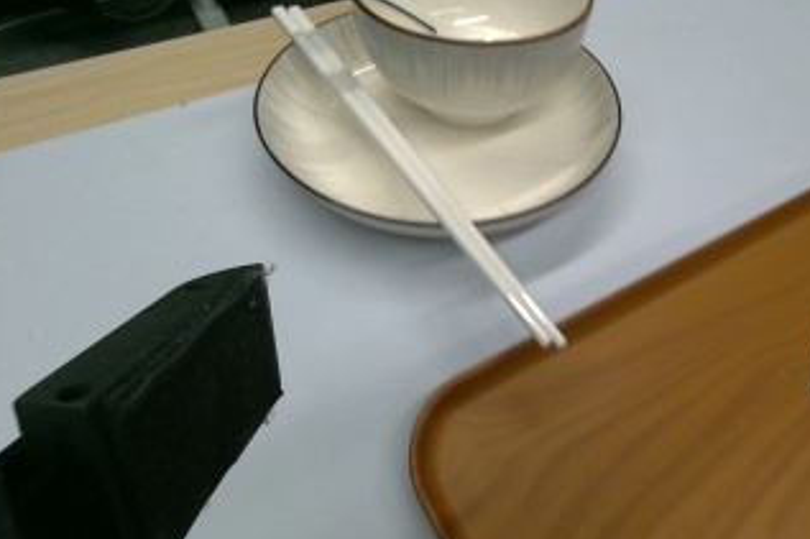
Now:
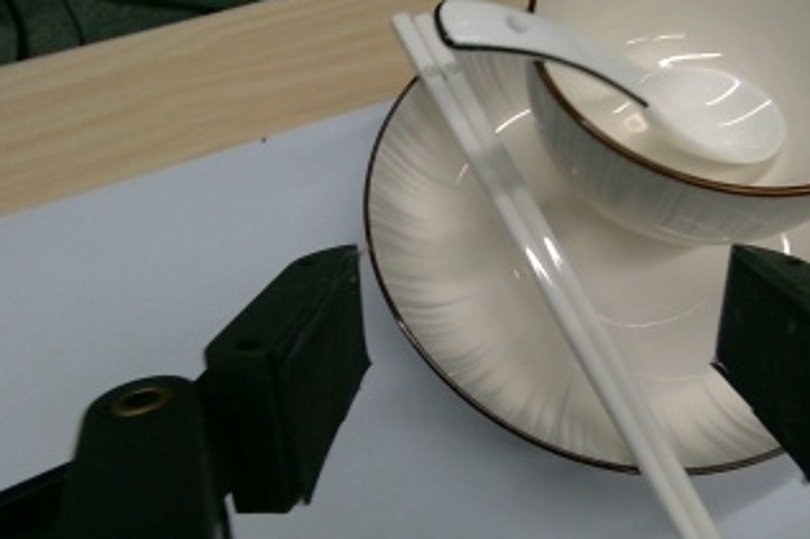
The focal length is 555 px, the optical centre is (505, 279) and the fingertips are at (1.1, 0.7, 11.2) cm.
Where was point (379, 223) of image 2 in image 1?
[271, 126]
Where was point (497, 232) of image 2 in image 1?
[359, 137]
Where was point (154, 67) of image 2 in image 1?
[94, 79]
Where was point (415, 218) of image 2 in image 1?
[298, 131]
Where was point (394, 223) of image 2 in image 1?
[283, 129]
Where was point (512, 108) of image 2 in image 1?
[358, 61]
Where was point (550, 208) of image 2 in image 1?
[396, 120]
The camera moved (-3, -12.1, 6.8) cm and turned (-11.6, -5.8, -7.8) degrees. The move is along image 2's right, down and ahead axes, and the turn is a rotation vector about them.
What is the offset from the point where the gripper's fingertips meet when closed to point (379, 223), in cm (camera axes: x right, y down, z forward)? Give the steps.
In image 1: (271, 126)
Lens distortion: small
Corrected for the turn = (271, 126) rotated by (11.6, 5.8, 7.8) degrees = (349, -25)
Shift in y = -25 − 223 = -248 px
Pixels from centre = -25 − 279 = -304 px
Depth = (focal length × move down − pixels from centre × move ahead) ÷ shift = (555 × (-12.1) − (-304) × 6.8) ÷ (-248) = (-6715.5 − (-2067.2)) ÷ (-248) = -4648.3 ÷ (-248) = 18.7 cm
Right of the camera = (x − centre x) × depth ÷ focal length = (379 − 505) × 18.7 ÷ 555 = -4.2 cm
Down from the camera = (y − centre y) × depth ÷ focal length = (223 − 279) × 18.7 ÷ 555 = -1.9 cm
From the fingertips = (right, down, depth) − fingertips = (-4.2, -1.9, 18.7) − (1.1, 0.7, 11.2) = (-5.3, -2.6, 7.5) cm
Between the fingers? no
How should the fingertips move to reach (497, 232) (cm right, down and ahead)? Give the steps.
In image 1: (359, 137)
Lens distortion: small
Corrected for the turn = (359, 137) rotated by (11.6, 5.8, 7.8) degrees = (438, -3)
Shift in y = -3 − 232 = -235 px
Pixels from centre = -3 − 279 = -282 px
Depth = (focal length × move down − pixels from centre × move ahead) ÷ shift = (555 × (-12.1) − (-282) × 6.8) ÷ (-235) = (-6715.5 − (-1917.6)) ÷ (-235) = -4797.9 ÷ (-235) = 20.4 cm
Right of the camera = (x − centre x) × depth ÷ focal length = (497 − 505) × 20.4 ÷ 555 = -0.3 cm
Down from the camera = (y − centre y) × depth ÷ focal length = (232 − 279) × 20.4 ÷ 555 = -1.7 cm
From the fingertips = (right, down, depth) − fingertips = (-0.3, -1.7, 20.4) − (1.1, 0.7, 11.2) = (-1.4, -2.4, 9.2) cm
Between the fingers? no
